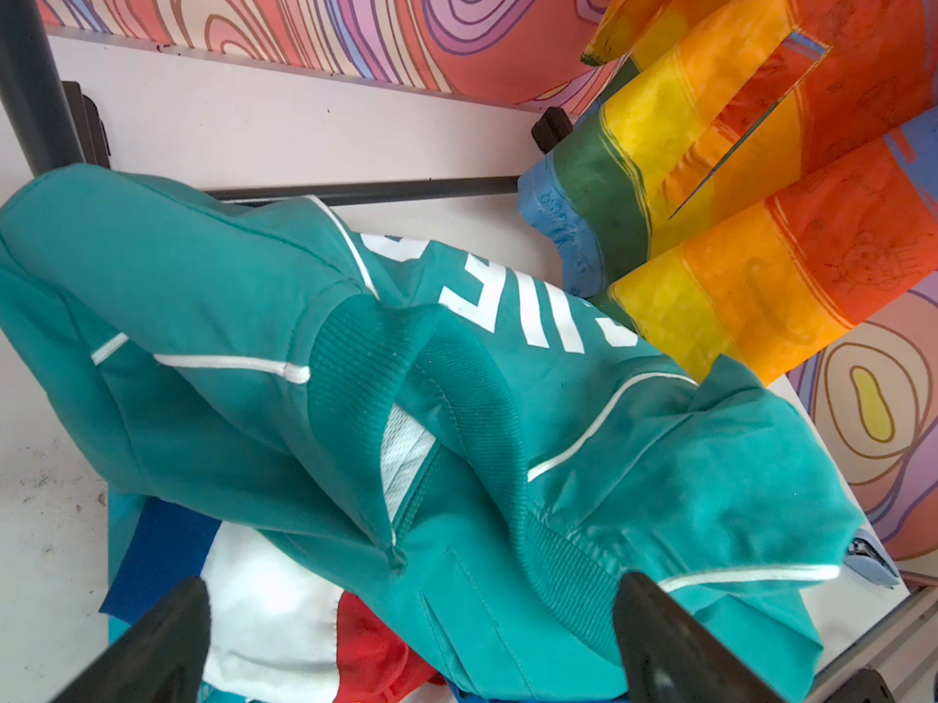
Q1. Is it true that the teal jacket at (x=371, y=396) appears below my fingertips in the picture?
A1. No.

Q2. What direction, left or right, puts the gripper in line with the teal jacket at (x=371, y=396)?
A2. Aligning the TCP with the teal jacket at (x=371, y=396) requires a shift to the left.

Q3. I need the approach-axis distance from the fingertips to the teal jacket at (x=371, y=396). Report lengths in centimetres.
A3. Depth-wise, along the approach, the teal jacket at (x=371, y=396) lies in front of the fingers by 4.4 cm.

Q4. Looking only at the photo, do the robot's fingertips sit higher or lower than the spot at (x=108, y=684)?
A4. The robot's fingertips are higher in the photo.

